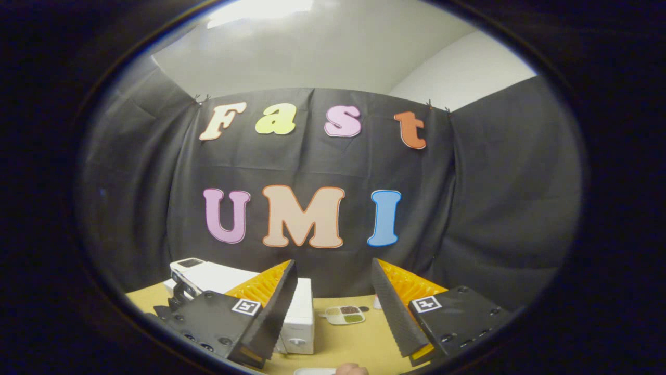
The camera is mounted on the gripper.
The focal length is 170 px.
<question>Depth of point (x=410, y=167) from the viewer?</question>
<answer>It's about 0.854 meters away.</answer>
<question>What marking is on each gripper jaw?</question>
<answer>Each jaw has a small black-and-white square marker on it.</answer>
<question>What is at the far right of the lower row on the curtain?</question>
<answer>A blue letter I</answer>
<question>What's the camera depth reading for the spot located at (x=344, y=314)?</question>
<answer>The spot located at (x=344, y=314) sits about 0.532 meters away.</answer>
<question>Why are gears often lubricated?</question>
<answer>Lubrication reduces friction and wear between the gear teeth.</answer>
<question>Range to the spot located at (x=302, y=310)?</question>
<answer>0.317 meters from the camera.</answer>
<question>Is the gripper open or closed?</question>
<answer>The gripper is open, with a gap between its two jaws.</answer>
